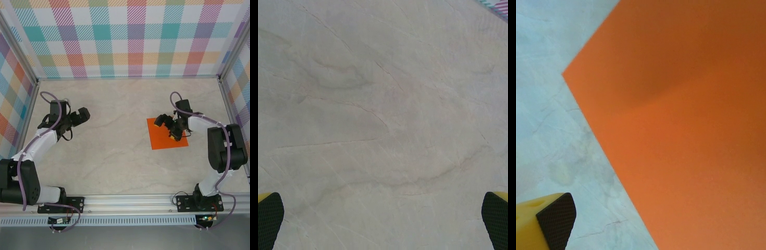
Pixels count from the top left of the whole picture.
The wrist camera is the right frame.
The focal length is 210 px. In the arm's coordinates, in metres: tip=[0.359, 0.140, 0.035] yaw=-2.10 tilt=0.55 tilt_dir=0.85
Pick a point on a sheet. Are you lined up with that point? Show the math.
Sheet: pixel (715, 114)
Going straight down, the gripper lands at: (697, 175)
Gap right in the image ≈ 0.009 m
Gap up in the image ≈ 0.036 m
Image right, in the arm's axes = (cos(yaw), sin(yaw)) = (cos(-2.10), sin(-2.10)) = (-0.505, -0.863)
Image up, in the arm's axes = (-sin(yaw), cos(yaw)) = (0.863, -0.505)
Move = gap right × image right + gap up × image up = 0.009 × (-0.505, -0.863) + 0.036 × (0.863, -0.505) = (0.027, -0.026) m
New position = tip + move = (0.359, 0.140) + (0.027, -0.026) = (0.386, 0.114) m
Distance to move = √(0.027² + (-0.026)²) = 0.037 m
Lined up (within 0.02 m)? 0.037 ≥ 0.02, so no
